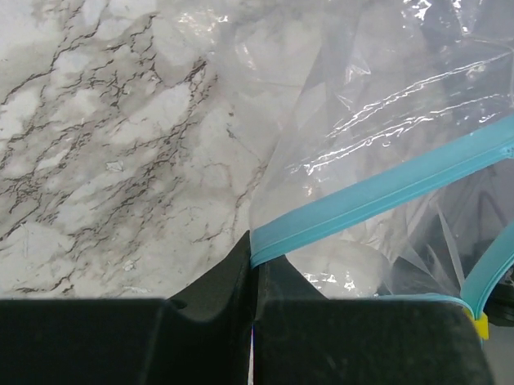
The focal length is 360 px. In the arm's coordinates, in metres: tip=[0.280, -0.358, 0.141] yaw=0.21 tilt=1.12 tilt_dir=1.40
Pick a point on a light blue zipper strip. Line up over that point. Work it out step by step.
Light blue zipper strip: pixel (359, 200)
Going straight down, the gripper lands at: (257, 237)
Error right in the image ~ 0.009 m
Error up in the image ~ 0.012 m
Image right, in the arm's axes = (cos(yaw), sin(yaw)) = (cos(0.21), sin(0.21)) = (0.978, 0.208)
Image up, in the arm's axes = (-sin(yaw), cos(yaw)) = (-0.208, 0.978)
Move = error right * image right + error up * image up = 0.009 * (0.978, 0.208) + 0.012 * (-0.208, 0.978) = (0.006, 0.014) m
Goal = tip + move = (0.280, -0.358) + (0.006, 0.014) = (0.286, -0.344) m
Length of the move = sqrt(0.006**2 + 0.014**2) = 0.015 m
Lined up already (within 0.02 m)? 0.015 < 0.02, so yes
